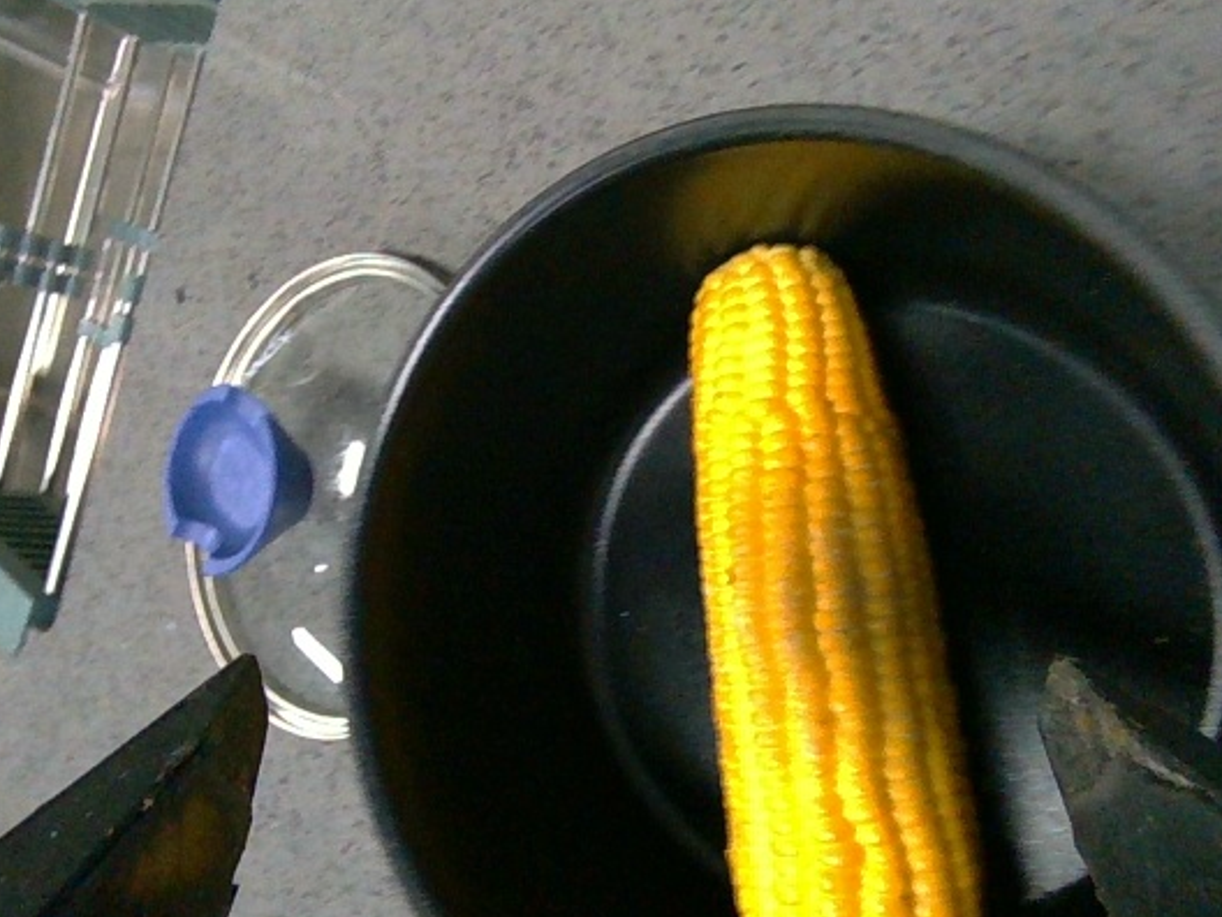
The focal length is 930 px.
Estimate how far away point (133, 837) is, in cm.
7.4
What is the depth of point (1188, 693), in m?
0.18
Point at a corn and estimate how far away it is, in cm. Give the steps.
Location: (820, 624)
Opposite edges: (706, 650), (937, 613)
Size in pixels = √((937 - 706)² + (650 - 613)²) = 234 px
Physical size ≈ 4.8 cm
Distance = focal length · physical size / size in pixels = 930 · 4.8 / 234 = 19.1 cm
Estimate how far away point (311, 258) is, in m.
0.36
